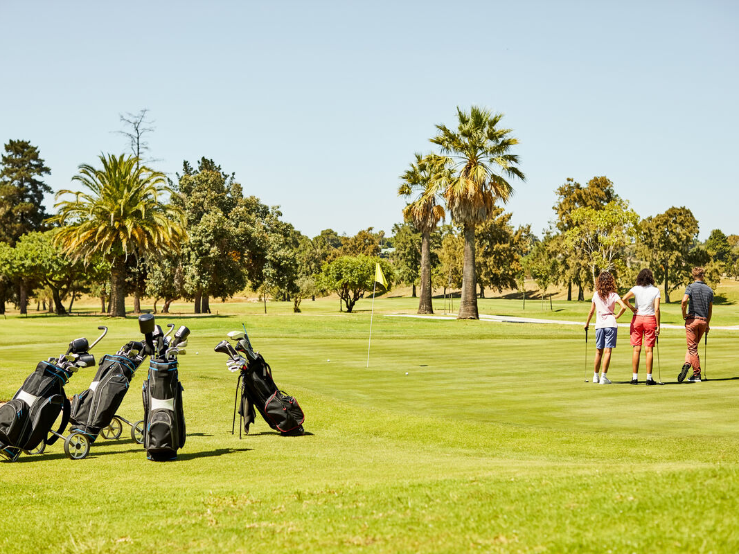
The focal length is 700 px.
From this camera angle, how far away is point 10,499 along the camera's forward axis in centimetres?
698

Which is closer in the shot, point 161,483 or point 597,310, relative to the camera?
point 161,483

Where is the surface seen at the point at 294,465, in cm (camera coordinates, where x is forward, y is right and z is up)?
(873, -94, -235)

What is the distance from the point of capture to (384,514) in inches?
222

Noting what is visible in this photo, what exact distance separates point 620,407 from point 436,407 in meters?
3.44

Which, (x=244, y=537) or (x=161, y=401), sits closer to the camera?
(x=244, y=537)

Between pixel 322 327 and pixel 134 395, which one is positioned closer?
pixel 134 395

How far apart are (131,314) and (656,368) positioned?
2242 inches

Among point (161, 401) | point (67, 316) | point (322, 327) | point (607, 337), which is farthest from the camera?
point (67, 316)

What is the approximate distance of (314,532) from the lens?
5.33m

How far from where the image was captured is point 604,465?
783cm

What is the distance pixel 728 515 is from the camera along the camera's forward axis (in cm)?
479

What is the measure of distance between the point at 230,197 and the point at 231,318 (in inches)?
1021

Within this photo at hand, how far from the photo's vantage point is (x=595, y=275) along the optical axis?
67.3 m

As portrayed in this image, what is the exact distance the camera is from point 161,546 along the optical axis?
5384 millimetres

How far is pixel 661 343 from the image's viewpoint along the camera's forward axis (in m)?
27.7

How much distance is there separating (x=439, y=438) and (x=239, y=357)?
3409mm

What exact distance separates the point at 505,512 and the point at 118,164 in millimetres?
49843

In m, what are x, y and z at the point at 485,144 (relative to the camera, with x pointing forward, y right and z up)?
(47.38, 7.81, 8.97)

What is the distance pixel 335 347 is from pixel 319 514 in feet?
72.3

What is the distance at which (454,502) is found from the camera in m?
5.79

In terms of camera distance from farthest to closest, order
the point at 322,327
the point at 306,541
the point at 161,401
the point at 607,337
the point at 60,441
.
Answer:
the point at 322,327, the point at 607,337, the point at 60,441, the point at 161,401, the point at 306,541

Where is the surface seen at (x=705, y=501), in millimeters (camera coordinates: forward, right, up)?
(5076, 2419, -1619)
